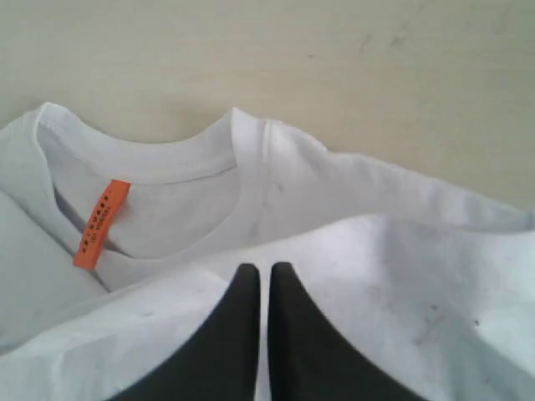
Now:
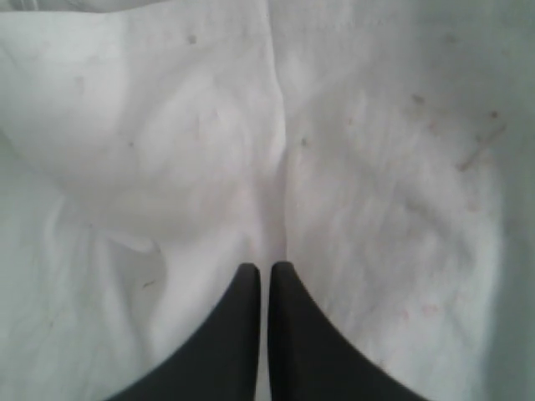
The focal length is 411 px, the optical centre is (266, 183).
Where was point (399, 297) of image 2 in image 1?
out of view
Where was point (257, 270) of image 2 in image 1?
on the gripper
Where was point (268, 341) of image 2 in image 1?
on the gripper
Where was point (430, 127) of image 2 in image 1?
[389, 303]
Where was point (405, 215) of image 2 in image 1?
hidden
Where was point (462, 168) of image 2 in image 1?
[418, 342]
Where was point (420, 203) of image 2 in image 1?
[387, 368]
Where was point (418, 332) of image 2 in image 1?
out of view
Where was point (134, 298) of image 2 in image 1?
out of view
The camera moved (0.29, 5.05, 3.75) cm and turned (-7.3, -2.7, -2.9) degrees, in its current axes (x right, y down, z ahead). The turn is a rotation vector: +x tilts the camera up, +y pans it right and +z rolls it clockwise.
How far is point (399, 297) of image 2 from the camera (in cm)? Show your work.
Match in image 1: out of view, so can't triangulate
Depth by eye ≈ 14.8 cm
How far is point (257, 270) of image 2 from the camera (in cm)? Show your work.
Match in image 1: it moves with the camera, so can't triangulate
Depth by eye ≈ 10.9 cm
